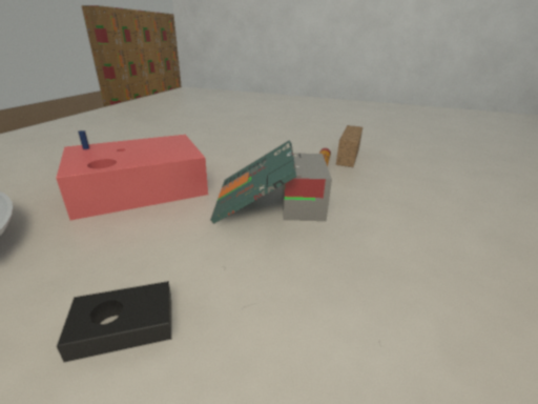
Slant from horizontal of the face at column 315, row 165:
0 degrees
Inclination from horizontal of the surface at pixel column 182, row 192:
90 degrees
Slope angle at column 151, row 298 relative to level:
0 degrees
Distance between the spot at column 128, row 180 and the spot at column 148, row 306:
167 mm
